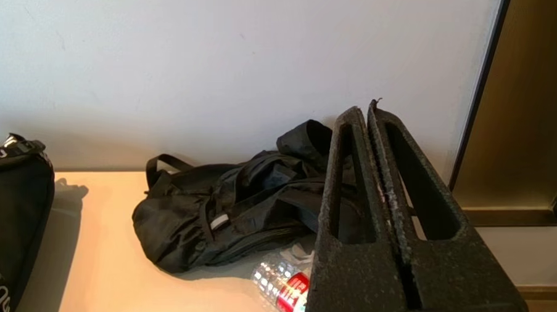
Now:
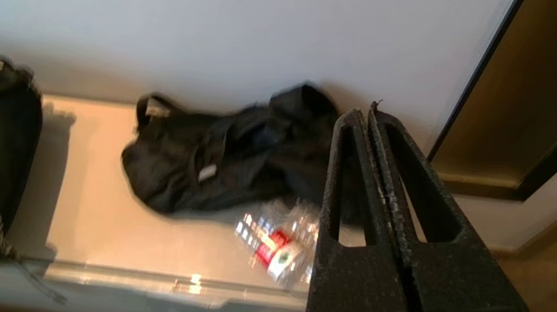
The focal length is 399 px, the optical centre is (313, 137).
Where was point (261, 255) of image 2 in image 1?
[283, 304]
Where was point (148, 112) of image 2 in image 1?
[158, 171]
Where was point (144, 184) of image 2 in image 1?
[154, 243]
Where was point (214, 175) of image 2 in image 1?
[226, 223]
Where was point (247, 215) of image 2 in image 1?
[264, 265]
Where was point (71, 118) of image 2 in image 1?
[83, 190]
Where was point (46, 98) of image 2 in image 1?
[59, 174]
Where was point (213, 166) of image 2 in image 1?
[224, 215]
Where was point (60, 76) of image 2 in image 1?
[71, 151]
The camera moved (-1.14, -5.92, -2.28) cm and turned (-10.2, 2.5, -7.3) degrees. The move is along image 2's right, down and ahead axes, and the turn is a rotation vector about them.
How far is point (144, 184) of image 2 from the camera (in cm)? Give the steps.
Same point in image 1: (154, 243)
Lens distortion: small
Without the rotation = (154, 243) rotated by (10.2, -2.5, 7.3) degrees = (130, 149)
Parallax in y = 149 - 184 = -35 px
Pixels from centre = 149 - 137 = 12 px
Depth = (focal length * move down - pixels from centre * move ahead) / parallax = (399 * (-5.92) - 12 * (-2.28)) / (-35) = (-2362.08 - (-27.36)) / (-35) = -2334.72 / (-35) = 66.7 cm
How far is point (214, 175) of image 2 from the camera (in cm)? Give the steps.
Same point in image 1: (226, 223)
Lens distortion: small
Without the rotation = (226, 223) rotated by (10.2, -2.5, 7.3) degrees = (204, 139)
Parallax in y = 139 - 175 = -36 px
Pixels from centre = 139 - 137 = 2 px
Depth = (focal length * move down - pixels from centre * move ahead) / parallax = (399 * (-5.92) - 2 * (-2.28)) / (-36) = (-2362.08 - (-4.56)) / (-36) = -2357.52 / (-36) = 65.5 cm
